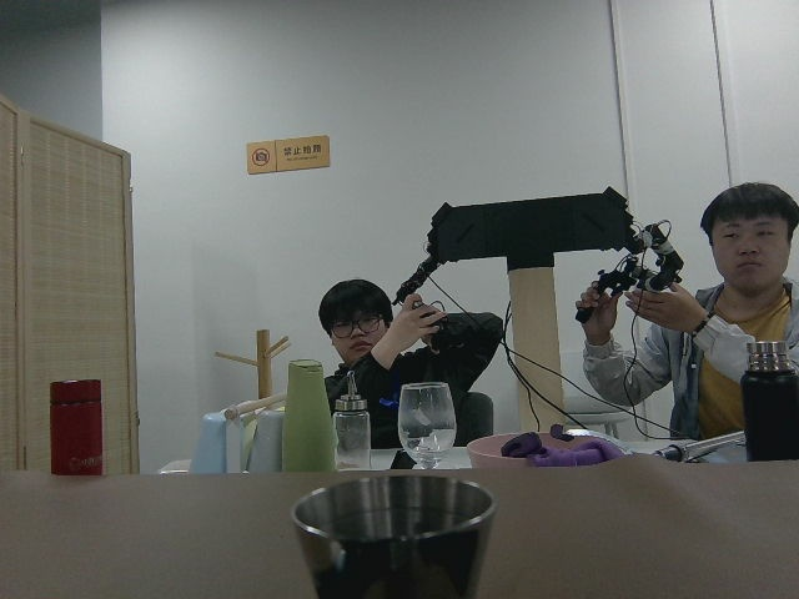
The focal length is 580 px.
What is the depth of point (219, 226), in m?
2.73
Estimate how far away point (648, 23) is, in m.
2.54
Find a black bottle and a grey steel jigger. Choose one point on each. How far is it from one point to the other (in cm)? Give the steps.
Black bottle: pixel (769, 383), depth ≈ 74.3 cm
Grey steel jigger: pixel (372, 555), depth ≈ 11.5 cm
Gap across the image ≈ 48.2 cm
Depth gap = 74.3 − 11.5 = 62.8 cm
Straight-line distance = √(gap across the image² + depth gap²) = √(48.2² + 62.8²) = 79.2 cm
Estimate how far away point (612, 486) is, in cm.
56.1
